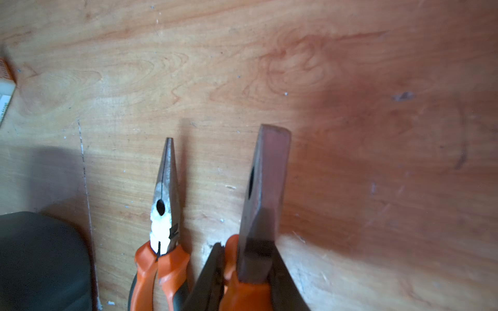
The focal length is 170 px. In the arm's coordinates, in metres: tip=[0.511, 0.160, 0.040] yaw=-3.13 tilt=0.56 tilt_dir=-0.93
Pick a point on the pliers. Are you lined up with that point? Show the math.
Pliers: pixel (161, 256)
Where the gripper would land: (255, 235)
Offset right in the image: about -0.061 m
Offset up in the image: about -0.017 m
Image right, in the arm's axes = (cos(yaw), sin(yaw)) = (cos(-3.13), sin(-3.13)) = (-1.000, -0.012)
Image up, in the arm's axes = (-sin(yaw), cos(yaw)) = (0.012, -1.000)
Move = offset right * image right + offset up * image up = -0.061 * (-1.000, -0.012) + (-0.017) * (0.012, -1.000) = (0.061, 0.018) m
Target = tip + move = (0.511, 0.160) + (0.061, 0.018) = (0.572, 0.178) m
Length of the move = sqrt(0.061^2 + 0.018^2) = 0.064 m
Lined up (within 0.02 m)? 0.064 >= 0.02, so no
